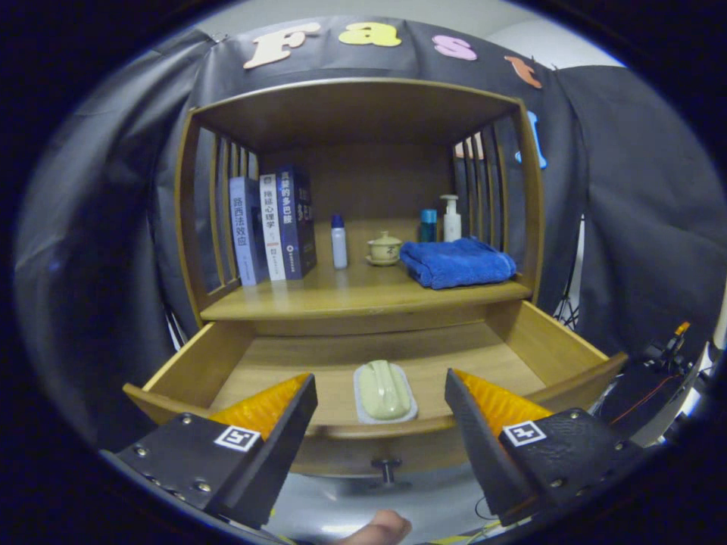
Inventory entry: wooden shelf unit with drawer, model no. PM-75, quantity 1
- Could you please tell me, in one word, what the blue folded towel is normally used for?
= Drying
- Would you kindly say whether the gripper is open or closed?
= The gripper is open.
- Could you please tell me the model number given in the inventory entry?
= The model number is PM-75.
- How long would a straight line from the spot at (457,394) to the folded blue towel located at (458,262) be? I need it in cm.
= 27.5
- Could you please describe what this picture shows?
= A two-jawed gripper reaches toward an open wooden drawer holding a pale green soap-dish-like object, below a shelf with books, bottles, a lidded cup and a blue towel.
